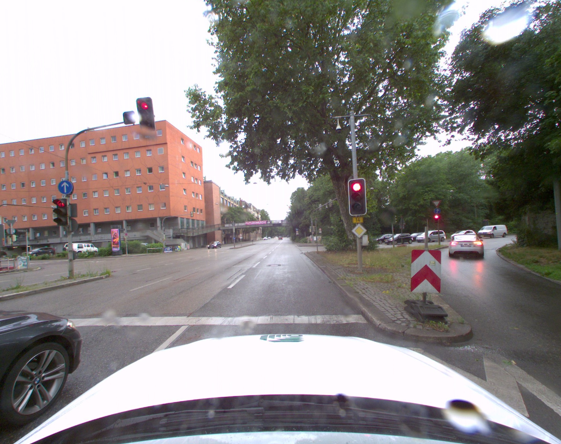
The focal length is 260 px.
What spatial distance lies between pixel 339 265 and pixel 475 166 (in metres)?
60.3

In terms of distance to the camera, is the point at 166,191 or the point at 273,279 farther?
the point at 166,191

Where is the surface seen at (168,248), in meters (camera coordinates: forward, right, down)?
(44.79, -19.40, 4.53)

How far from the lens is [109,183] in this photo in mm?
58670

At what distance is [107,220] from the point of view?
58.4 meters

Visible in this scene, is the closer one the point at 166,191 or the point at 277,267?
the point at 277,267

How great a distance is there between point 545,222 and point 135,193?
6409 cm

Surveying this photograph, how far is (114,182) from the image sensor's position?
2306 inches

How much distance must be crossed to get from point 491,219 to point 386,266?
6847 centimetres

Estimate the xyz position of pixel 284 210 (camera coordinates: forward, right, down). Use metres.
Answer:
(74.05, 1.06, -2.98)

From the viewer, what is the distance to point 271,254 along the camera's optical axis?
936 inches

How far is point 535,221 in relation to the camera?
18564mm

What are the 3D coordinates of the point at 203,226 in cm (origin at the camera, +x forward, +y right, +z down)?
(7013, -2084, 120)

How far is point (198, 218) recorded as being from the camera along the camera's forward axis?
68.7 meters

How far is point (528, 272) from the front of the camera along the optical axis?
34.5ft

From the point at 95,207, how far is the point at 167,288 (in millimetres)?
63739

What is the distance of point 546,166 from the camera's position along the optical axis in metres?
15.8

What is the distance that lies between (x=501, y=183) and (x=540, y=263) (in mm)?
10534

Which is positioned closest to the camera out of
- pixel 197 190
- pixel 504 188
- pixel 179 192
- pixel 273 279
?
pixel 273 279

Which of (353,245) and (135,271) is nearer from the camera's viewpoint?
(135,271)

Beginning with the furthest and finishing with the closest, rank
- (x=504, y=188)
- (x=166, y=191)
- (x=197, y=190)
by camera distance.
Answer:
(x=197, y=190) → (x=166, y=191) → (x=504, y=188)

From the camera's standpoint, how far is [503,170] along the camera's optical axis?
56.4ft

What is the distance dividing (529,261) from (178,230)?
191ft
